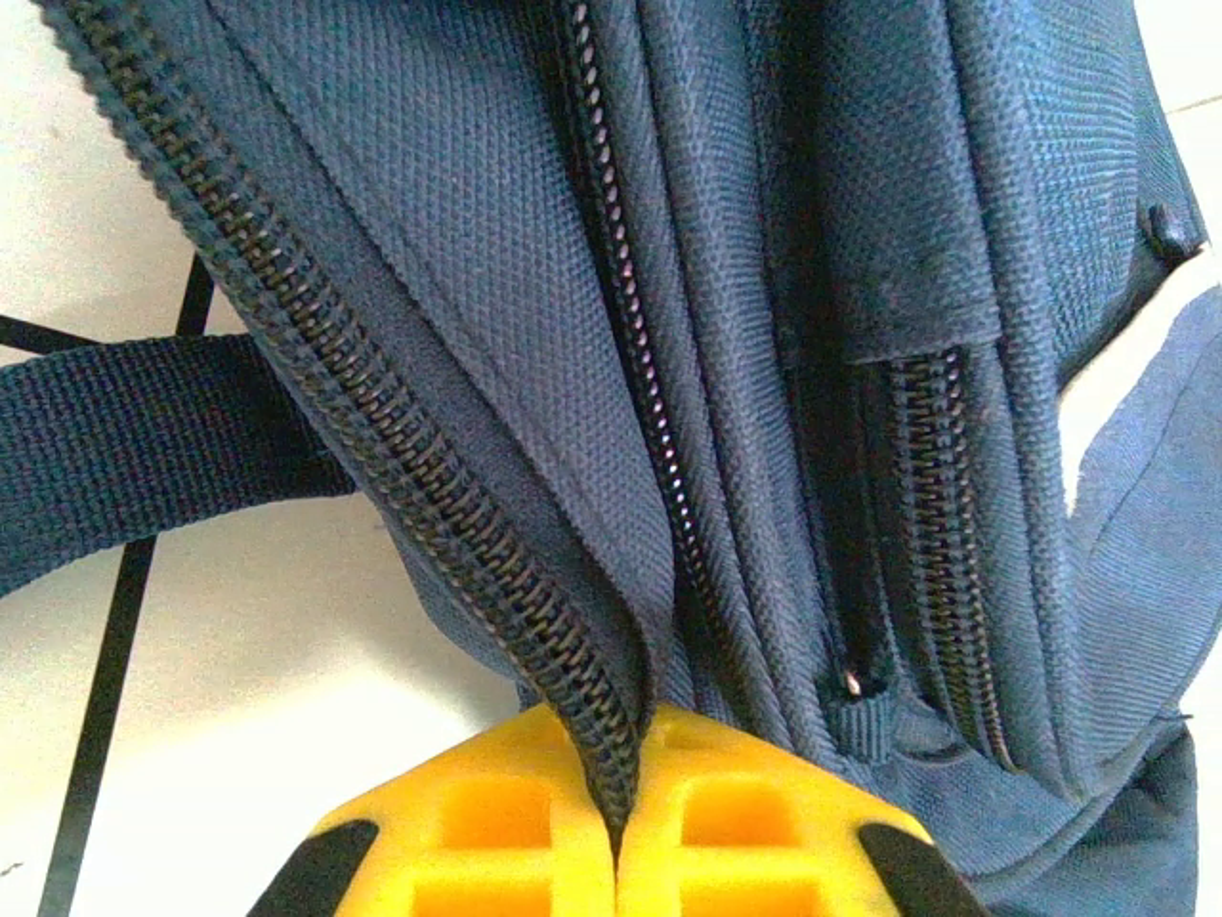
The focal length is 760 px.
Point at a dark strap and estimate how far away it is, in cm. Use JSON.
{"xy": [134, 461], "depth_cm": 10.0}
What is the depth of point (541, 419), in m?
0.067
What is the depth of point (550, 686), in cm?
6.3
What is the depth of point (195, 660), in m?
0.117
